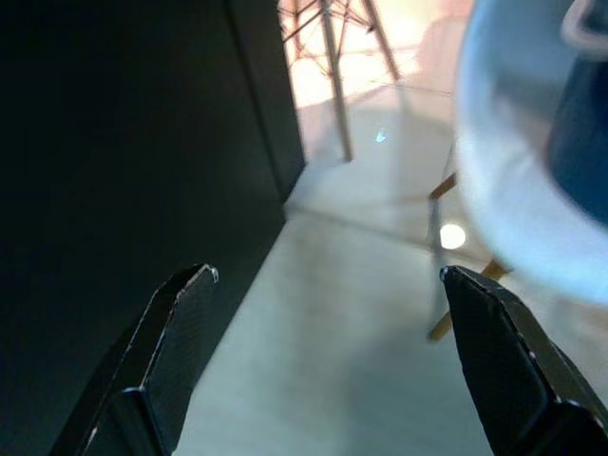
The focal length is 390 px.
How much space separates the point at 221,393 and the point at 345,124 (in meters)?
0.740

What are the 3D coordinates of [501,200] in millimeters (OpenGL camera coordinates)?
(204, 31, -414)

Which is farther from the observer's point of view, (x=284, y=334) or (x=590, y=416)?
(x=284, y=334)

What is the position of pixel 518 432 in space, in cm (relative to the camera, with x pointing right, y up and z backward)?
(3.9, -3.8, -7.2)

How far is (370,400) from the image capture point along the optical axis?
0.767m

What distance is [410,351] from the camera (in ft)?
2.571

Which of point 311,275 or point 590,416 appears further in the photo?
point 311,275

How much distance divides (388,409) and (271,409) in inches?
9.06

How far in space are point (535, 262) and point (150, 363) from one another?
0.391 m

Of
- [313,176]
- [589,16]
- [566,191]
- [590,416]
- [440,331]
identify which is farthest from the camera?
[313,176]

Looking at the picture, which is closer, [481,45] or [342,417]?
[481,45]

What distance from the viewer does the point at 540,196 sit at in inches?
16.32

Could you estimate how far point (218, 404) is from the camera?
0.782m

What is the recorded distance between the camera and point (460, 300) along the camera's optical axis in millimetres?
100

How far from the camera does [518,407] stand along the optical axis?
7.3 cm

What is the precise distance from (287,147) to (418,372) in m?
0.568

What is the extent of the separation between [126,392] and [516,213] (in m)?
0.423

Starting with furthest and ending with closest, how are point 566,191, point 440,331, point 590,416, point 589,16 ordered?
1. point 440,331
2. point 566,191
3. point 589,16
4. point 590,416

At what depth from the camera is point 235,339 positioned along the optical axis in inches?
32.59

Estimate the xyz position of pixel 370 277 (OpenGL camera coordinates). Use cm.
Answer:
(13.4, -10.7, -86.2)

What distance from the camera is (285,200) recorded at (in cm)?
98.4

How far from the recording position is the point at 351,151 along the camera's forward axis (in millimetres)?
1090

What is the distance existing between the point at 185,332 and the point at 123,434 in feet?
0.075
